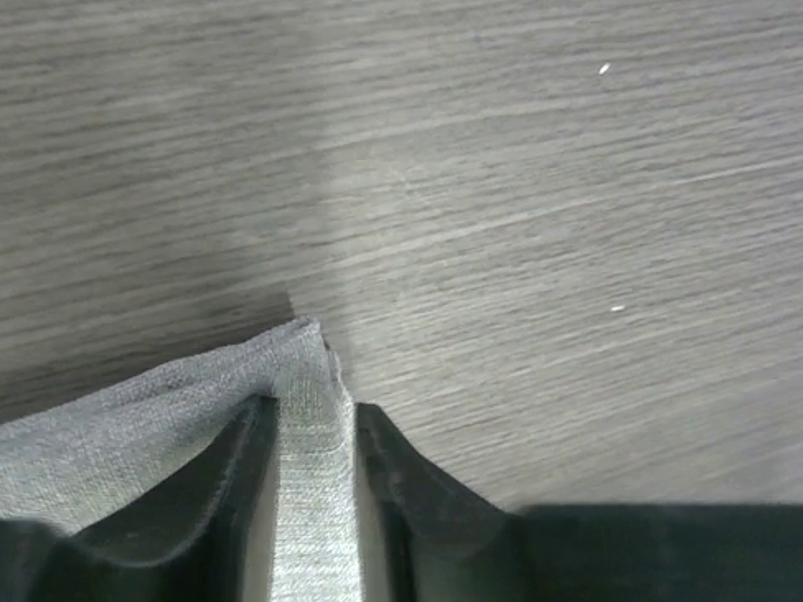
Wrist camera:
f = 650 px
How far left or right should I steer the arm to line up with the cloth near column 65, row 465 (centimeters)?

Should be 5.6 centimeters left.

